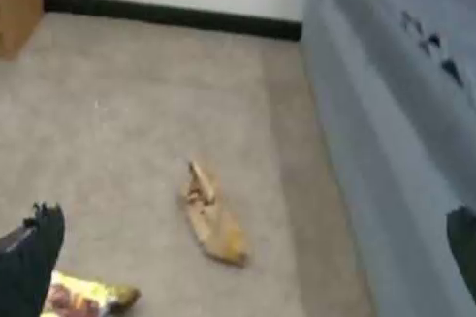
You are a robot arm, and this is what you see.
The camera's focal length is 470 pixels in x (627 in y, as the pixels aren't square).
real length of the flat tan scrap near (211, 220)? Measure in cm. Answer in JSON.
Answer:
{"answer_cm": 16.3}
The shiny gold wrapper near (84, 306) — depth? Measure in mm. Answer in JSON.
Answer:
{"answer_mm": 685}
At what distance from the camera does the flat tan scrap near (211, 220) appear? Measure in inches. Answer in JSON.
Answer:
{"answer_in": 31.7}
